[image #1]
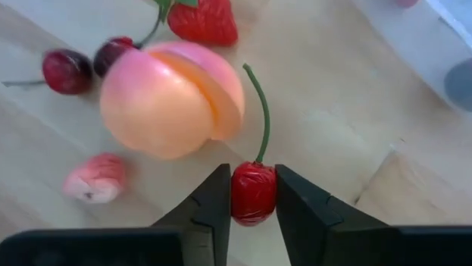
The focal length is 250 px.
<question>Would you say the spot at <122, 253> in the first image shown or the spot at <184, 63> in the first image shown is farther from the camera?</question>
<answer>The spot at <184, 63> in the first image shown.</answer>
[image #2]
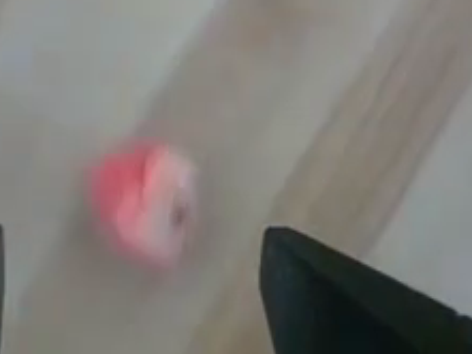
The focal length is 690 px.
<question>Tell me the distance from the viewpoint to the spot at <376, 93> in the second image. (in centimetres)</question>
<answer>21.8 cm.</answer>
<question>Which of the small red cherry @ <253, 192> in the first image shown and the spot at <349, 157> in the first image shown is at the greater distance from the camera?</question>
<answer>The spot at <349, 157> in the first image shown.</answer>
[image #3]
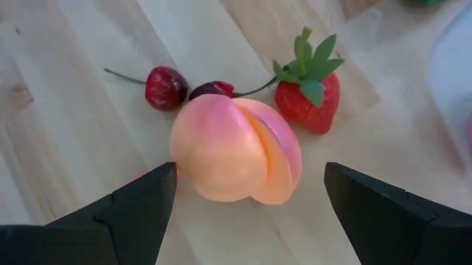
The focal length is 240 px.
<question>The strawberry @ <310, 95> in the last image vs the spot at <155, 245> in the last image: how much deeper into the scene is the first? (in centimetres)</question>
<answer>2.9 cm.</answer>
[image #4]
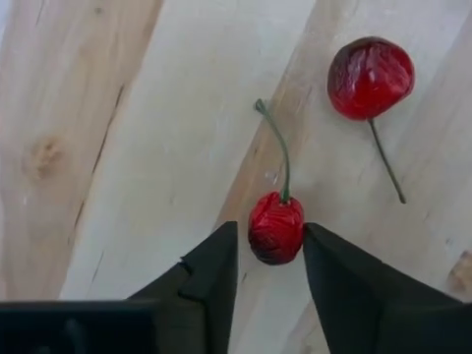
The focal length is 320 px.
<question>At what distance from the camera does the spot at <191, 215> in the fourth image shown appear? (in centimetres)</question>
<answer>13.1 cm.</answer>
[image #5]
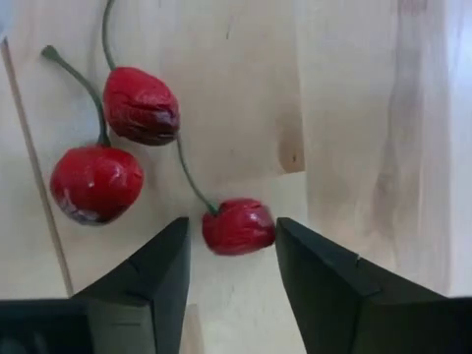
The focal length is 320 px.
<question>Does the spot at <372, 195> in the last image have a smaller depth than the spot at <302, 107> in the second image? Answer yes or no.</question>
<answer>Yes.</answer>
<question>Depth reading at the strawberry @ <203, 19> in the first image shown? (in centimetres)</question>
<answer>11.1 cm.</answer>
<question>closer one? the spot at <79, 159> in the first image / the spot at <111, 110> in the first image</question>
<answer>The spot at <111, 110> in the first image.</answer>
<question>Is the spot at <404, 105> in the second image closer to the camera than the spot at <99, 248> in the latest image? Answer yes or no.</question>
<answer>No.</answer>
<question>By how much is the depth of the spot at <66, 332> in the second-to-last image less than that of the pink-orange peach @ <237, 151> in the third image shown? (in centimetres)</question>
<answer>6.4 cm.</answer>
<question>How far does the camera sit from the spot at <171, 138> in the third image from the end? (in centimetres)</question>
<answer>11.4 cm.</answer>
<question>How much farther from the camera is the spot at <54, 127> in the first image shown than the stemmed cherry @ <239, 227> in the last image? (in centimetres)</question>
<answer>4.4 cm.</answer>
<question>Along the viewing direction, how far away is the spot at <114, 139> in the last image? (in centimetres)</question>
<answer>9.4 cm.</answer>
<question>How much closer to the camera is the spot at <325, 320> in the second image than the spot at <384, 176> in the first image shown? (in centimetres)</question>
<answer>3.6 cm.</answer>
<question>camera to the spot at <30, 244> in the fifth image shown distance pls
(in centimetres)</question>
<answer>9.7 cm.</answer>
